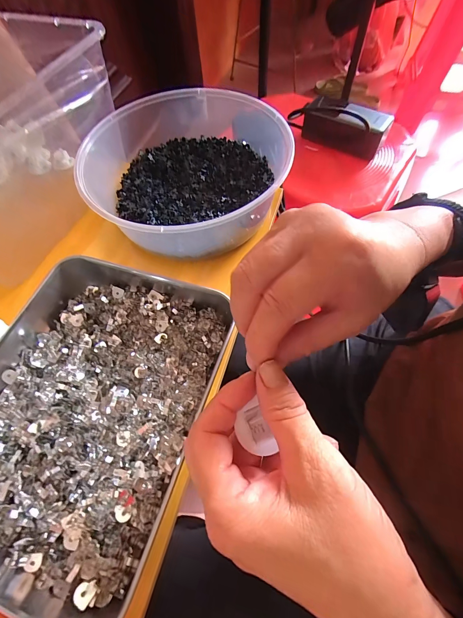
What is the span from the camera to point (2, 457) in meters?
0.23

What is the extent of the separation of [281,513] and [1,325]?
12.47 inches

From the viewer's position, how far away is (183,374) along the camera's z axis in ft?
0.89

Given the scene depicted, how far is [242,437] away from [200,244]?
0.21 meters

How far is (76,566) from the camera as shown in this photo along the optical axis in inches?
7.70

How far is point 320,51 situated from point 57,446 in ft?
6.26

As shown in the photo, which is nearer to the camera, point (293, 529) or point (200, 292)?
point (293, 529)

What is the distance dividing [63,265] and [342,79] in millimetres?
1596

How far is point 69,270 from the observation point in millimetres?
300

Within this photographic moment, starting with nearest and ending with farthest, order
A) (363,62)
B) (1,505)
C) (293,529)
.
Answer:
(293,529) → (1,505) → (363,62)

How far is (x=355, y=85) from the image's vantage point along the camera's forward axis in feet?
4.27

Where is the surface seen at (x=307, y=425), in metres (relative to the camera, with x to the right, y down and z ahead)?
(0.035, 0.053, 0.130)

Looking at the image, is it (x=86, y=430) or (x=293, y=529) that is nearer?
(x=293, y=529)

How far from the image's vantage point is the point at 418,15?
1090mm

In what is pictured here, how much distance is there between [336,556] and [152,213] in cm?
35.2

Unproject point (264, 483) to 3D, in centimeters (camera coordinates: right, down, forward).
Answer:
(1.5, 7.8, 12.8)

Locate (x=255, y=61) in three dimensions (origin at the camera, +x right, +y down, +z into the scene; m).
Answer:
(0.117, -1.227, 1.409)

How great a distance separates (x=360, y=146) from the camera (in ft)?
1.44

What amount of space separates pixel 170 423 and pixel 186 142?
373 millimetres

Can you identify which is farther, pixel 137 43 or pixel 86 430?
pixel 137 43

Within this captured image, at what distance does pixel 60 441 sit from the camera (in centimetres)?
23.7

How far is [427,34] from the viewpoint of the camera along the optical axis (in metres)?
1.10

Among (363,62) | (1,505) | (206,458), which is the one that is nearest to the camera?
(206,458)
